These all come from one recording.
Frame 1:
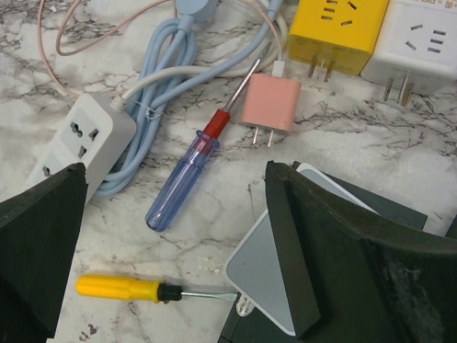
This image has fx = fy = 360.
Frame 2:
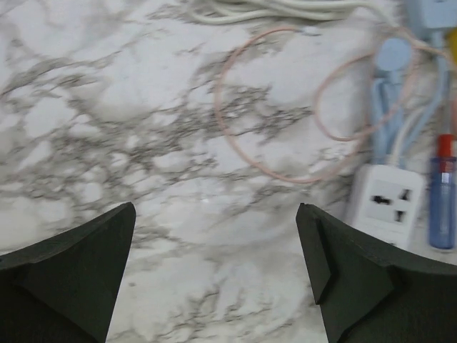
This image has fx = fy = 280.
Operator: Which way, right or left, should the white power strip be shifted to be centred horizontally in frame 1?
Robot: Right.
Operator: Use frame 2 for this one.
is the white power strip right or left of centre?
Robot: Right.
